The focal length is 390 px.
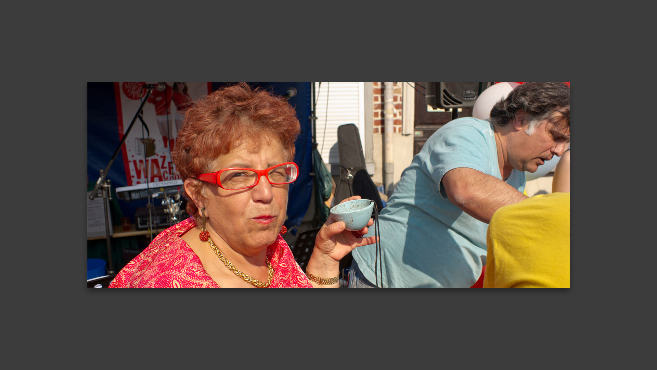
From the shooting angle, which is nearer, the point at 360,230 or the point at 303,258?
the point at 360,230

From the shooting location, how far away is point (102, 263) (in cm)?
396

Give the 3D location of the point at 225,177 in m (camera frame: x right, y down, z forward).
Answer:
(-0.43, -0.03, 1.63)

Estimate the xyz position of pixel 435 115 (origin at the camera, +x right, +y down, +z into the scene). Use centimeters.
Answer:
(157, -103, 581)

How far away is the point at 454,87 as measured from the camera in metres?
3.84

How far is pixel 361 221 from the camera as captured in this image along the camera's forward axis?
5.82 feet

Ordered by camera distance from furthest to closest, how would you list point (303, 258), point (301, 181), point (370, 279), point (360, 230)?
point (301, 181) → point (303, 258) → point (370, 279) → point (360, 230)

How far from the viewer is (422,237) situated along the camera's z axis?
2.17 meters

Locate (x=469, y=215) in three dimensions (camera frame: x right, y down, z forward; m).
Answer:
(0.70, 0.15, 1.96)

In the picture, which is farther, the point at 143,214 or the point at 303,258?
the point at 143,214

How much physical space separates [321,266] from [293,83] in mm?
3385

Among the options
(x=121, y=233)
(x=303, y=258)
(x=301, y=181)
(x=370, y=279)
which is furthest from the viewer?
(x=301, y=181)

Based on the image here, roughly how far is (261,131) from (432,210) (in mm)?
1016

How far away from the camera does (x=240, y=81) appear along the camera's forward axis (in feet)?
7.20

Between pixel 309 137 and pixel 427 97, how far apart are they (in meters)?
1.86

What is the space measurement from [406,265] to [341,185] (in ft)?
10.1

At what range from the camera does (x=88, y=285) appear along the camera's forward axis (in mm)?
2498

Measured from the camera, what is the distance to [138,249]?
176 inches

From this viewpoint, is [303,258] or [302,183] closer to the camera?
[303,258]

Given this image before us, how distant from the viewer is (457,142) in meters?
1.88

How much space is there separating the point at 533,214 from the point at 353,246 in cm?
93

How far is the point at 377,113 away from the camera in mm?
5773

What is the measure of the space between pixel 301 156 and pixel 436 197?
3425 millimetres
